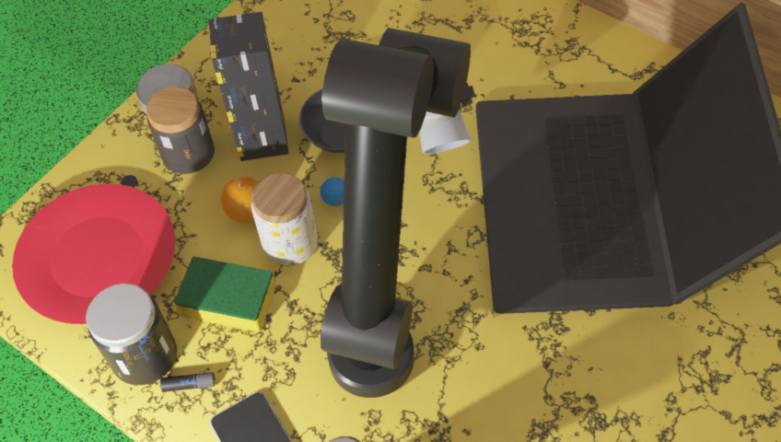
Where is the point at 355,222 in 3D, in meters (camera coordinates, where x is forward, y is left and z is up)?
(1.088, 0.037, -0.001)

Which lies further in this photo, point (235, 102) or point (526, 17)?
point (526, 17)

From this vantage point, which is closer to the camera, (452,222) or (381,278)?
(381,278)

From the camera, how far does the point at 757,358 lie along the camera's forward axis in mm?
1281

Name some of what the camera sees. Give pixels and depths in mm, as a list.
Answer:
- battery [187,382]: 1278 mm
- plate [91,249]: 1403 mm

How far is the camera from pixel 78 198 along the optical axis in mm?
1436

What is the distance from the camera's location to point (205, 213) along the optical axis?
143.1 cm

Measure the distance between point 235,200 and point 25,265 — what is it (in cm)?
29.4

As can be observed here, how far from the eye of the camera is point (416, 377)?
1.287 meters

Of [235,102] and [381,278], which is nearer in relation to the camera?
[381,278]

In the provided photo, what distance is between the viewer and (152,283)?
4.455ft

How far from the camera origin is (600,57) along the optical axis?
1549 mm

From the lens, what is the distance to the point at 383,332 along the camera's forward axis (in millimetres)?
1180

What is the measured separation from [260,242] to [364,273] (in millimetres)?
312

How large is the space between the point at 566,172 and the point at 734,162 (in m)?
0.233

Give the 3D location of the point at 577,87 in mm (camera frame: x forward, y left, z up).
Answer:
(1520, -275, 195)

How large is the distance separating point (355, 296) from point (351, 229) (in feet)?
0.309

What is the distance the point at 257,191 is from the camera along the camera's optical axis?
1302mm
